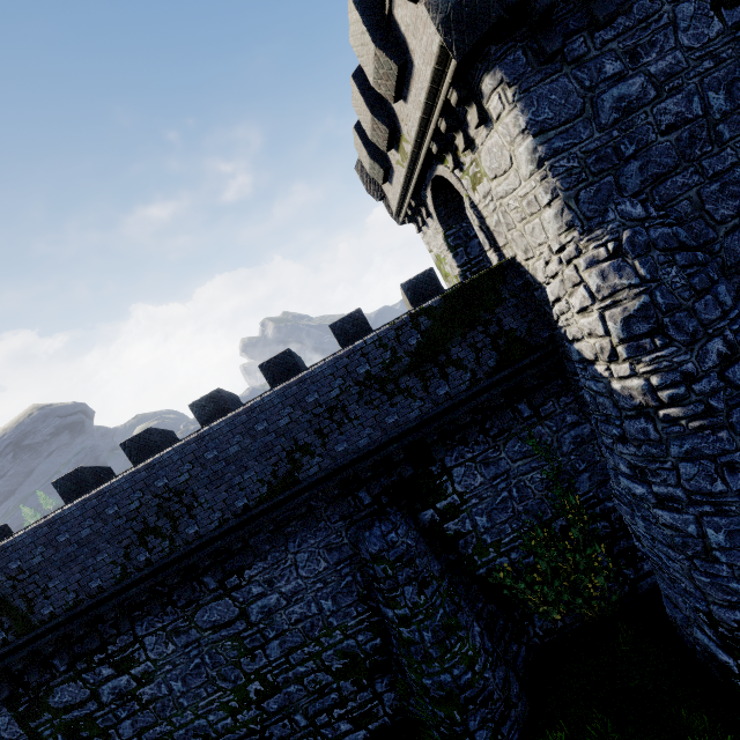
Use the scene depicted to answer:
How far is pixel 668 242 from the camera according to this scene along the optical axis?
6.40 m

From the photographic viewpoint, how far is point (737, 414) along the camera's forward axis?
245 inches

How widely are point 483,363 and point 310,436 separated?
4.84 meters

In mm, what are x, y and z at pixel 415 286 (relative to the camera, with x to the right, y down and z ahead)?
(1661, -3048, 13453)

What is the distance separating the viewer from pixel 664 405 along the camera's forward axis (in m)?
6.71

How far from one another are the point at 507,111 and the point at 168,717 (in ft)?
57.5

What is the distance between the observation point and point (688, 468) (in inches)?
261

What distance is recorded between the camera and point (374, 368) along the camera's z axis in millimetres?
9422

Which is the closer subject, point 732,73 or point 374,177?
point 732,73

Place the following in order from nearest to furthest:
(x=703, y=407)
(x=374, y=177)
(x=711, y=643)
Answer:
(x=703, y=407), (x=711, y=643), (x=374, y=177)

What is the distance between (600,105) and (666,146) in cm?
138

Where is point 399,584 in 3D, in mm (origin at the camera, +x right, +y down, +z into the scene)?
(750, 5453, 9406)

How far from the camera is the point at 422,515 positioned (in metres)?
10.4

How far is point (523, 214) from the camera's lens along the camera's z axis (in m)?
7.88

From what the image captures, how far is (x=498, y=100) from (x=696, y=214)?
4.11 meters

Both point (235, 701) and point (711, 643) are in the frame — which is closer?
point (711, 643)

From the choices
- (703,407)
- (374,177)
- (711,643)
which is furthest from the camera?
(374,177)

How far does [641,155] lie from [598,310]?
2.79 meters

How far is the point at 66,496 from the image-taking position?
1396 cm

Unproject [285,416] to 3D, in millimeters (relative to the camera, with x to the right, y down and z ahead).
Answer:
(-2182, 1202, 9500)

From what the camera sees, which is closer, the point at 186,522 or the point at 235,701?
the point at 186,522

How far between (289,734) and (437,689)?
5.41m

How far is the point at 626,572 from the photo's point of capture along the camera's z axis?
1064 centimetres
